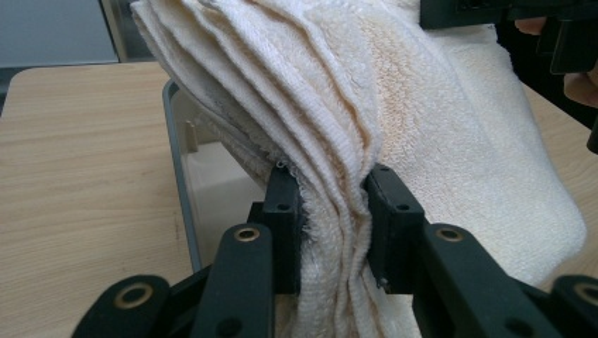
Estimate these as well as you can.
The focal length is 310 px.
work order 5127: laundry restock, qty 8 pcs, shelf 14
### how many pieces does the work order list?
8 pcs

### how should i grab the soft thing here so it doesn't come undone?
pinch all the layers together firmly

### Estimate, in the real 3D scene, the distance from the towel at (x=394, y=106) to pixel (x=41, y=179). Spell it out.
Thirty-two centimetres.

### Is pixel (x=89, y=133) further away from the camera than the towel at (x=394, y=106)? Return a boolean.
True

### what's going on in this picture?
a black gripper is pinching a folded cream towel above a grey bin on a light wooden table.

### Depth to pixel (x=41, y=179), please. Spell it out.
Twenty-eight centimetres.

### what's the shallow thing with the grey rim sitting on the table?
it's an open bin or tray.

